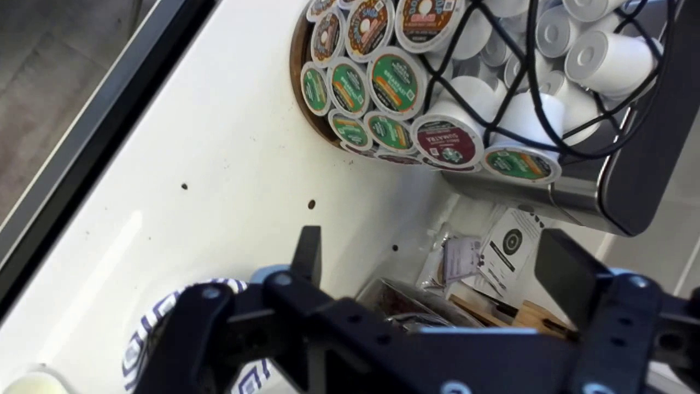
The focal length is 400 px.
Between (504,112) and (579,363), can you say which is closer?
(579,363)

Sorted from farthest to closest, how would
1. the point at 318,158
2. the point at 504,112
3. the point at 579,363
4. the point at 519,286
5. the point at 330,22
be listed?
the point at 519,286
the point at 318,158
the point at 330,22
the point at 504,112
the point at 579,363

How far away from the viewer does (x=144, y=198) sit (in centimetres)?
37.0

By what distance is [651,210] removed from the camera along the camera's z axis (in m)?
0.41

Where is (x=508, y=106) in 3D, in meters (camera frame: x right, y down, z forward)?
(0.094, -0.056, 0.244)

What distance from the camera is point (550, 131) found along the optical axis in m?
0.22

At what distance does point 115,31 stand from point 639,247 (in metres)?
1.30

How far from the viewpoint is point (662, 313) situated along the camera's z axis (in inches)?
4.25

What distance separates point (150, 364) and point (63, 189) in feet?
1.24

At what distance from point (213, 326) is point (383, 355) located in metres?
0.04

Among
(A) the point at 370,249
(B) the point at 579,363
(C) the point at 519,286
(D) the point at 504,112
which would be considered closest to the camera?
(B) the point at 579,363

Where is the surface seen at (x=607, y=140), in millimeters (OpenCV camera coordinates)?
(227, -52, 358)

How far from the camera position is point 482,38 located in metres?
0.23

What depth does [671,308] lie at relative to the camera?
0.11 meters

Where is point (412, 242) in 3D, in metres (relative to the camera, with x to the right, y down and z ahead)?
(0.081, 0.059, 0.543)

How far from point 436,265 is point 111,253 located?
0.39 m

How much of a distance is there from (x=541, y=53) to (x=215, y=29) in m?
0.28

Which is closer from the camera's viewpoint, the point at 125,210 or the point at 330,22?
the point at 330,22

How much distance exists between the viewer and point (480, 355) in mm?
88

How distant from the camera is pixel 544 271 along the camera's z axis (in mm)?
153

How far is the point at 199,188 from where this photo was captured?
39.2 cm

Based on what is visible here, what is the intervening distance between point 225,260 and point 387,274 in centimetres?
21.5
